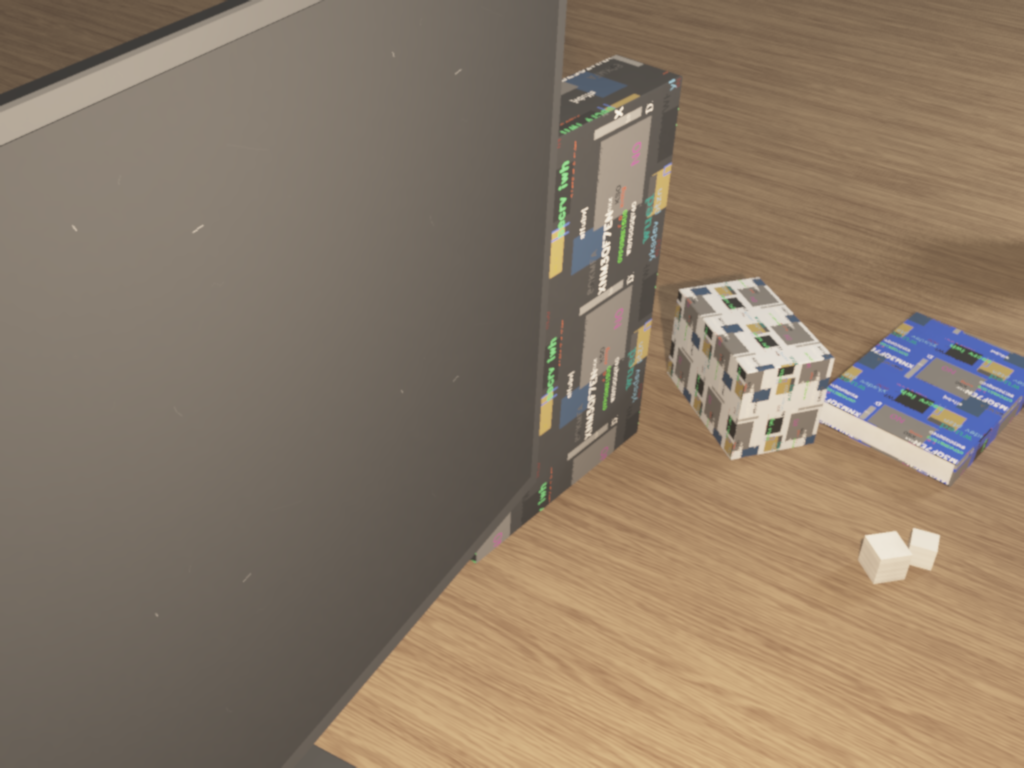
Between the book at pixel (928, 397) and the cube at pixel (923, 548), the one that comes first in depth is the cube.
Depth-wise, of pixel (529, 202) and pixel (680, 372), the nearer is pixel (529, 202).
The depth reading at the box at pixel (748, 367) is 846 millimetres.
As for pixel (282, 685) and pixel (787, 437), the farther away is pixel (787, 437).
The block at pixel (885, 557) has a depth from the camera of 779 millimetres.
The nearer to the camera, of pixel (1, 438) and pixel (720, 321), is pixel (1, 438).
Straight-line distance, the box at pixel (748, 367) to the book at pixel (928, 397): 180 millimetres.
